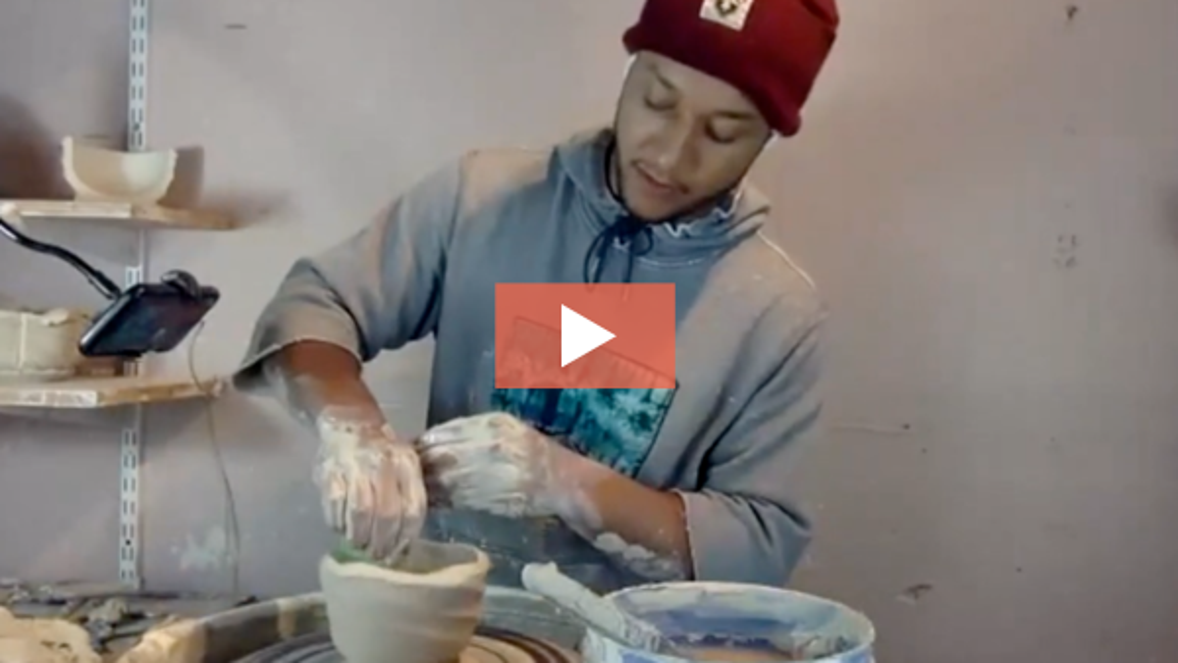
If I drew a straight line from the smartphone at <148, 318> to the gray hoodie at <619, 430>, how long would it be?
Roughly 1.7 feet
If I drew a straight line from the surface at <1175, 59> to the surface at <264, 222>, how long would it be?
Roughly 3.6 feet
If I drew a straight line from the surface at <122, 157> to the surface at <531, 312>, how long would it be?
Roughly 2.1 feet
